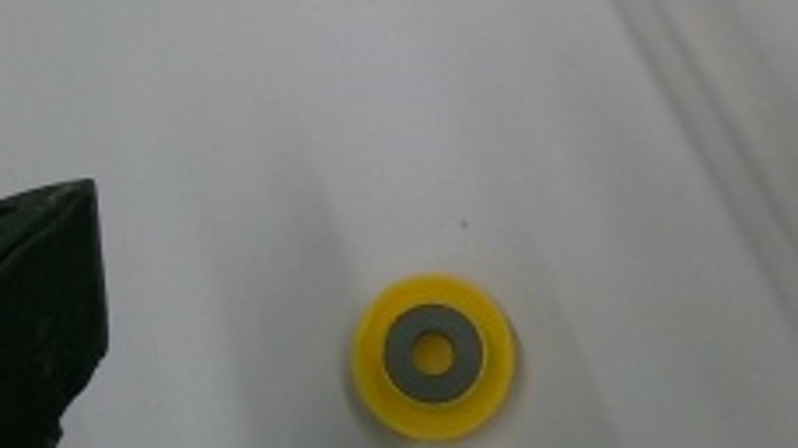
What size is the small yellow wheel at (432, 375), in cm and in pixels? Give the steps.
Actual size ≈ 3.0 cm
Edges: (432, 274), (432, 439)
Apparent size = 439 - 274 = 165 px
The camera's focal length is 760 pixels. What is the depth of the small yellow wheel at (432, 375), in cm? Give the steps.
Depth = focal length * actual size / apparent size = 760 * 3.0 / 165 = 13.8 cm
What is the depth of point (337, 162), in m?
0.162
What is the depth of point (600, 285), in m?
0.149
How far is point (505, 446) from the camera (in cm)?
13.8
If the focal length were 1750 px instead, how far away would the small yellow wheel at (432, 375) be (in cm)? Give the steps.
Depth = focal length * actual size / apparent size = 1750 * 3.0 / 165 = 31.8 cm
